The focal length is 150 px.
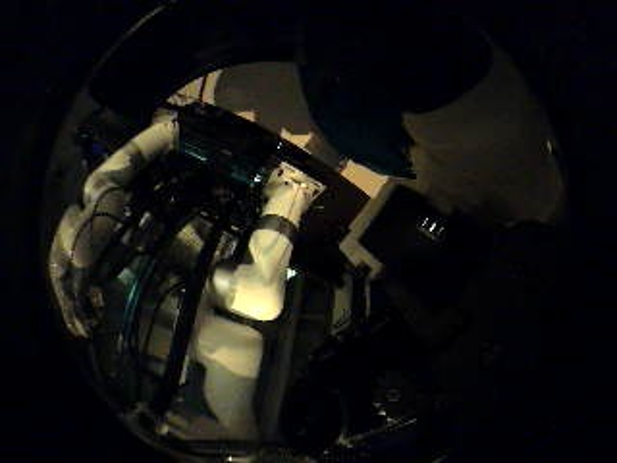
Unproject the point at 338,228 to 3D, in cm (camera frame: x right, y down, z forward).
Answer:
(42.0, 0.1, 189.7)

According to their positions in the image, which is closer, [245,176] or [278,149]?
[278,149]

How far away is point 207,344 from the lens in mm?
154

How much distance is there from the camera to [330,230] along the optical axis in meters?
1.957

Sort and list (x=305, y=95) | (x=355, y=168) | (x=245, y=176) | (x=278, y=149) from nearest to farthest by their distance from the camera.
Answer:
(x=305, y=95), (x=355, y=168), (x=278, y=149), (x=245, y=176)

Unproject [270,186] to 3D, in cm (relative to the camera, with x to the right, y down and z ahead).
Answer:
(-10.0, -12.0, 39.6)

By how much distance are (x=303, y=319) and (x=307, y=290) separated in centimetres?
73.8

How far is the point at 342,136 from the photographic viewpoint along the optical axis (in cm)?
22.0

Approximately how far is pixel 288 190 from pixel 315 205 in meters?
1.303

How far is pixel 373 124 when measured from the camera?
0.178 m

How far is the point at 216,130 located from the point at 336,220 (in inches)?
63.64

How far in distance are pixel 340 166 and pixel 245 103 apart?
0.226 m

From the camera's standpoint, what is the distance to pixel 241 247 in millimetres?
646

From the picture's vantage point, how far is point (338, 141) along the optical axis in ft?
0.768

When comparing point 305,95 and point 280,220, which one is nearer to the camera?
point 305,95

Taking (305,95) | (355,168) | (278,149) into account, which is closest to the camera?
(305,95)

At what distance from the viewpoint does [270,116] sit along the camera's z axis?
224 mm

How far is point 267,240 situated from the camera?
0.911ft

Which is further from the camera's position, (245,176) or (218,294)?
(245,176)

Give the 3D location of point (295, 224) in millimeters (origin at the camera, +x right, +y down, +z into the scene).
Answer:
(-24, -9, 331)

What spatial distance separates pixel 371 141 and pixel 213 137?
1.272 ft

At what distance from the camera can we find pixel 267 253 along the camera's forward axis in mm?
263

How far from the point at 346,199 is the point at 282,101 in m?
1.384
